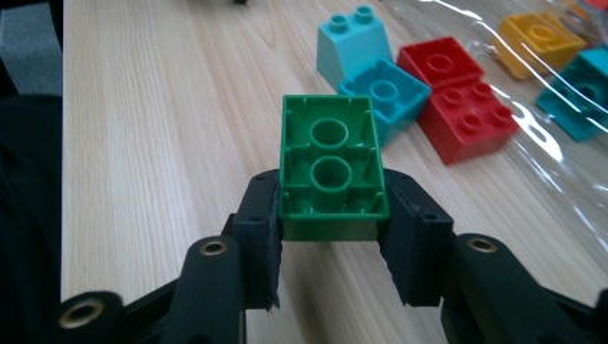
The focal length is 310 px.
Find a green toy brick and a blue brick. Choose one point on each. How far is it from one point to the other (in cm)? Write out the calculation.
Green toy brick: pixel (331, 202), depth ≈ 8.8 cm
Blue brick: pixel (353, 42), depth ≈ 15.8 cm
Offset in the image plane ≈ 7.7 cm
Depth offset = 15.8 − 8.8 = 7.0 cm
Total distance = √(offset in the image plane² + depth offset²) = √(7.7² + 7.0²) = 10.4 cm
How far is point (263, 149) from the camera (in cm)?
15.6
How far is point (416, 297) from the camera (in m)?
0.075
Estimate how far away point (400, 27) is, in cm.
20.7
